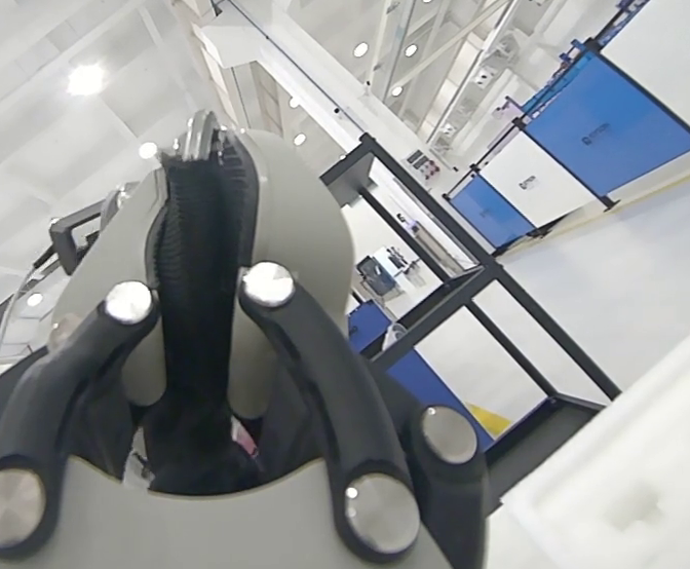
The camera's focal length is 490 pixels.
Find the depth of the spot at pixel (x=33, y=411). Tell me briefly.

Estimated at 0.07 meters.

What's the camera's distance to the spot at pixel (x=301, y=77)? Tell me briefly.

Estimated at 4.64 meters.

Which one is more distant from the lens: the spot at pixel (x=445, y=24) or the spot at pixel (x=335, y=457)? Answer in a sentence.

The spot at pixel (x=445, y=24) lies farther out.

